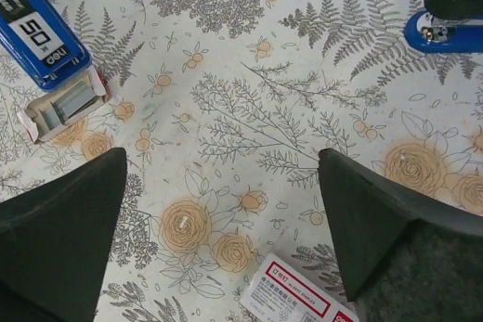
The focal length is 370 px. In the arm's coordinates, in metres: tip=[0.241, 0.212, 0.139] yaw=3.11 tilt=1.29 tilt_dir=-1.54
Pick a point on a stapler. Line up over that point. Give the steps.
Stapler: at (471, 15)
Spot straight below the gripper: (262, 208)
Gap right in the picture ≈ 0.152 m
Gap up in the picture ≈ 0.117 m
Picture right, in the arm's axes = (cos(yaw), sin(yaw)) = (cos(3.11), sin(3.11)) = (-1.000, 0.032)
Picture up, in the arm's axes = (-sin(yaw), cos(yaw)) = (-0.032, -1.000)
Move = gap right × picture right + gap up × picture up = 0.152 × (-1.000, 0.032) + 0.117 × (-0.032, -1.000) = (-0.156, -0.112) m
Goal = tip + move = (0.241, 0.212) + (-0.156, -0.112) = (0.085, 0.100) m
Distance to move = √((-0.156)² + (-0.112)²) = 0.192 m
Lined up to begin with (within 0.02 m)? 0.192 ≥ 0.02, so no
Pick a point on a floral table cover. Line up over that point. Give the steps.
Floral table cover: at (240, 13)
Spot straight below the gripper: (262, 208)
Gap right in the picture ≈ -0.014 m
Gap up in the picture ≈ 0.177 m
Picture right, in the arm's axes = (cos(yaw), sin(yaw)) = (cos(3.11), sin(3.11)) = (-1.000, 0.032)
Picture up, in the arm's axes = (-sin(yaw), cos(yaw)) = (-0.032, -1.000)
Move = gap right × picture right + gap up × picture up = -0.014 × (-1.000, 0.032) + 0.177 × (-0.032, -1.000) = (0.008, -0.177) m
Goal = tip + move = (0.241, 0.212) + (0.008, -0.177) = (0.249, 0.035) m
Distance to move = √(0.008² + (-0.177)²) = 0.177 m
Lined up to begin with (within 0.02 m)? 0.177 ≥ 0.02, so no
